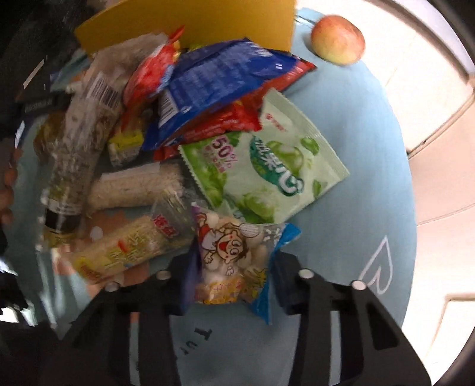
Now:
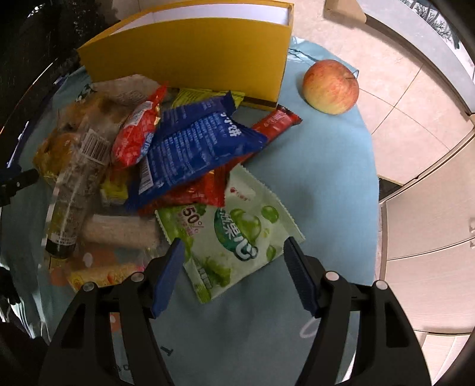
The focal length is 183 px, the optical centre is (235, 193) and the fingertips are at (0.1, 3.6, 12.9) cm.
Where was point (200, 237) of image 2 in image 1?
[234, 172]
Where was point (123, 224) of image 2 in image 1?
[139, 174]
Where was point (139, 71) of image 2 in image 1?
[144, 33]
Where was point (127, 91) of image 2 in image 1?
[134, 49]
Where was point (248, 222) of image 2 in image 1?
[288, 153]
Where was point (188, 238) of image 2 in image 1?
[220, 175]
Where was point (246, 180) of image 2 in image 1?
[282, 107]
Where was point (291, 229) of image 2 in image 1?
[333, 163]
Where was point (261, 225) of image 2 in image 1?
[302, 155]
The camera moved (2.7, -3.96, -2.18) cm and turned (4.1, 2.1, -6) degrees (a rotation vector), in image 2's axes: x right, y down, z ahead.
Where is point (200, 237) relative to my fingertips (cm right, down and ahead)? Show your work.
Same point in image 1: (234, 172)
Lens distortion: small
Corrected for the turn = (234, 172) rotated by (-4.1, -2.1, 6) degrees = (229, 185)
Disparity in y = 185 − 237 = -52 px
Pixels from centre = 185 − 193 = -8 px
Depth = (focal length × move down − pixels from centre × move ahead) / disparity = (183 × (-3.96) − (-8) × (-2.18)) / (-52) = (-724.68 − 17.44) / (-52) = -742.12 / (-52) = 14.3 cm
Right of the camera = (x − centre x) × depth / focal length = (200 − 235) × 14.3 / 183 = -2.7 cm
Down from the camera = (y − centre y) × depth / focal length = (237 − 193) × 14.3 / 183 = 3.4 cm
Offset = (right, down, depth) − fingertips = (-2.7, 3.4, 14.3) − (0.1, 3.6, 12.9) = (-2.8, -0.2, 1.4) cm
Would the fingertips close on that exact spot? maybe
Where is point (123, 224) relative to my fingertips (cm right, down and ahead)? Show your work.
Same point in image 1: (139, 174)
Lens distortion: too large to triangulate
Depth by eye ≈ 13.9 cm
Right of the camera ≈ -9.9 cm
Down from the camera ≈ 2.7 cm
Offset = (right, down, depth) − fingertips = (-9.9, 2.7, 13.9) − (0.1, 3.6, 12.9) = (-10.0, -0.9, 1.0) cm
Would the fingertips close on that exact spot? no
